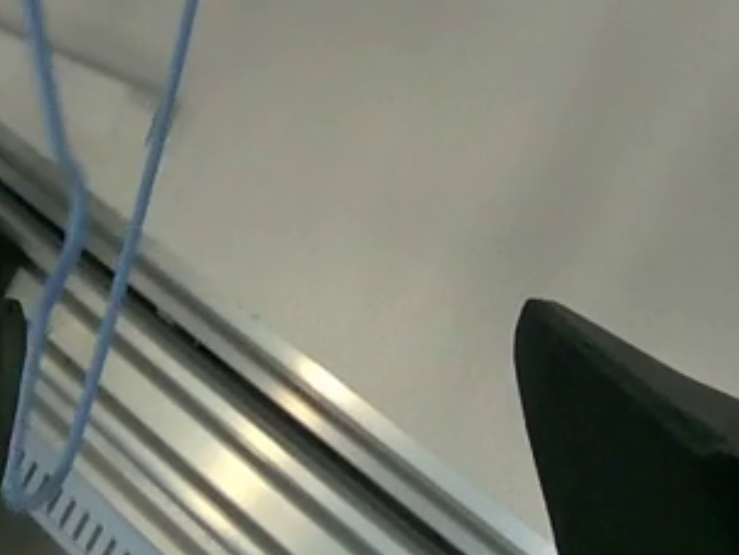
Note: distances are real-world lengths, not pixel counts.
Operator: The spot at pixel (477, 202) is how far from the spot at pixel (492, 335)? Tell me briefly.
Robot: Straight line: 59 mm.
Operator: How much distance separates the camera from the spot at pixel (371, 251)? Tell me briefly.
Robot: Close to 453 mm.
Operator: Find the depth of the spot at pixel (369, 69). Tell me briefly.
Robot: Looks like 453 mm.
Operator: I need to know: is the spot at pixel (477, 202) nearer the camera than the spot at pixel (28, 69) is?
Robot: Yes.
